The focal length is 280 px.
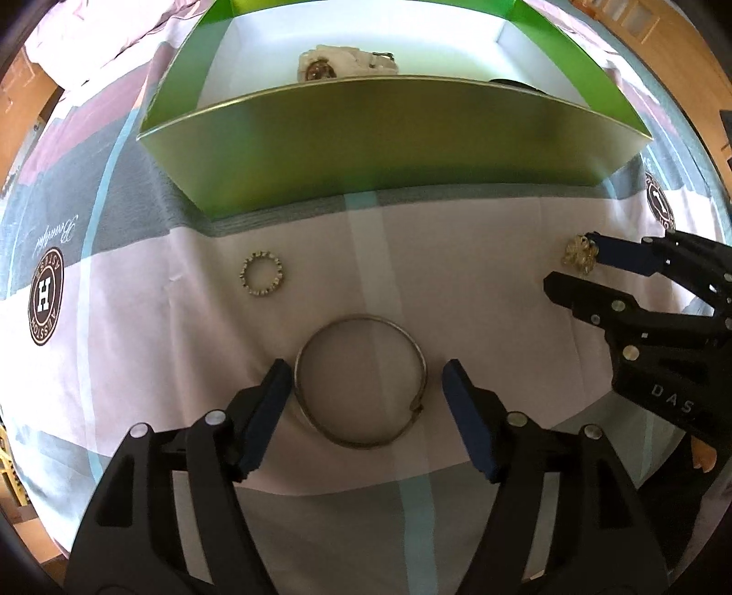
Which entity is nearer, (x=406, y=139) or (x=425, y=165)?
(x=406, y=139)

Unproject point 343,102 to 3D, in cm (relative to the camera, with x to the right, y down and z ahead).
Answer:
(-0.8, -6.3, 7.8)

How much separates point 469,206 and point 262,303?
118 millimetres

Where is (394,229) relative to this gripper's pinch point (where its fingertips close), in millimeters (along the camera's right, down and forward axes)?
(14, -65, 5)

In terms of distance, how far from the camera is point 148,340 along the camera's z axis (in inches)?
4.54

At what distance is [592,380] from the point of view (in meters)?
0.126

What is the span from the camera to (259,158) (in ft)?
0.317

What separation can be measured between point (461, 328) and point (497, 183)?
0.091 metres

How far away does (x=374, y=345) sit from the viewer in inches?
4.88

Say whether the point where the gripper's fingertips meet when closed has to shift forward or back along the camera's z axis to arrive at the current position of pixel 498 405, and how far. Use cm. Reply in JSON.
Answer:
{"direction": "back", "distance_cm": 5.0}

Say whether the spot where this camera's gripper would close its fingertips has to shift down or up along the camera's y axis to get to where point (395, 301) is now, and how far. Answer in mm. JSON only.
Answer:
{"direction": "up", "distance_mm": 30}

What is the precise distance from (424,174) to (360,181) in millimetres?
33

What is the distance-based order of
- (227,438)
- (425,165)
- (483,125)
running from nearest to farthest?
(227,438) → (483,125) → (425,165)

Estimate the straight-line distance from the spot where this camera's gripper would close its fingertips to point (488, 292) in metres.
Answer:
0.071

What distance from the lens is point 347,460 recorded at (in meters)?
0.111

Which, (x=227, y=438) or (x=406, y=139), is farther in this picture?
(x=406, y=139)

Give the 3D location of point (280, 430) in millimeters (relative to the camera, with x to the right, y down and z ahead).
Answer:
(-39, 63, 112)

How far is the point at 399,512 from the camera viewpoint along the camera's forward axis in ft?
0.346

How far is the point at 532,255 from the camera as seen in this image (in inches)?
5.45

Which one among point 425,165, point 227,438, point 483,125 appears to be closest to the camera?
point 227,438

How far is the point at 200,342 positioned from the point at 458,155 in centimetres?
15.2

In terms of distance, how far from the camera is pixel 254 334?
4.75 inches

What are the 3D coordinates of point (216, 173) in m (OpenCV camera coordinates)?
(-0.062, -0.049, 0.097)

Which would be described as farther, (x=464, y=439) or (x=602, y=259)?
(x=602, y=259)

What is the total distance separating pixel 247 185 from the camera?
11.2cm

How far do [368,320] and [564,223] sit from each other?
14.0 cm

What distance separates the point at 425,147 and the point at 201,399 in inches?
6.11
